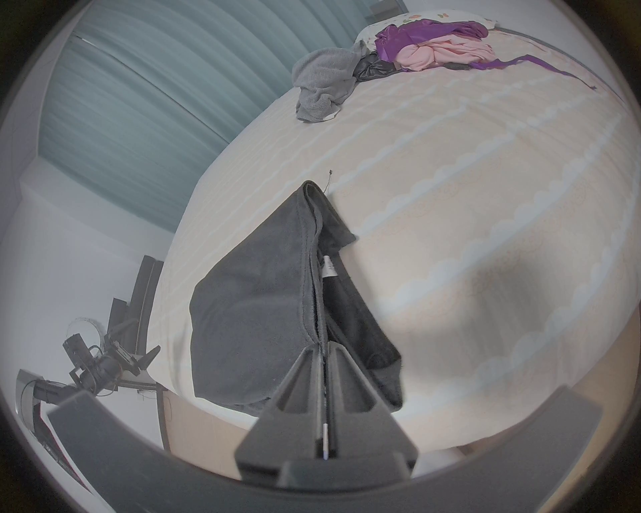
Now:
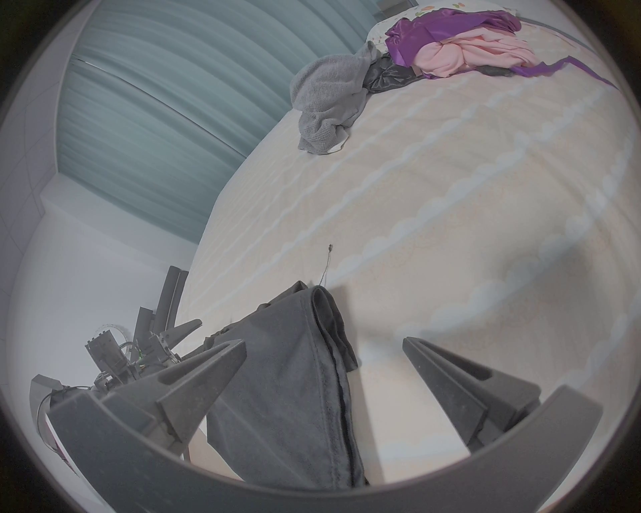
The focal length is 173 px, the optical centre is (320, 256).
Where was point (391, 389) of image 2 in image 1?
[393, 239]
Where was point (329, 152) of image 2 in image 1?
[324, 120]
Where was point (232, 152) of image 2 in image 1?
[218, 139]
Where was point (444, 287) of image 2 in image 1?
[417, 171]
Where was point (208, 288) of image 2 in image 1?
[196, 250]
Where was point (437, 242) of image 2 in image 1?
[409, 152]
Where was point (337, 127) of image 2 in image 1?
[331, 102]
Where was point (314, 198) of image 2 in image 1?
[313, 148]
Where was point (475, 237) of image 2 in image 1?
[433, 146]
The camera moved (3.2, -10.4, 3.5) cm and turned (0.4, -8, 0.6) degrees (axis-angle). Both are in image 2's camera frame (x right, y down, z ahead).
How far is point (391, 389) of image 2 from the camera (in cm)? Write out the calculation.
In image 1: (393, 239)
Lens distortion: too large to triangulate
Depth ~ 9.5 cm
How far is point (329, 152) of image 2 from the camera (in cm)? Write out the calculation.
In image 1: (324, 120)
Lens distortion: too large to triangulate
Depth ~ 26.4 cm
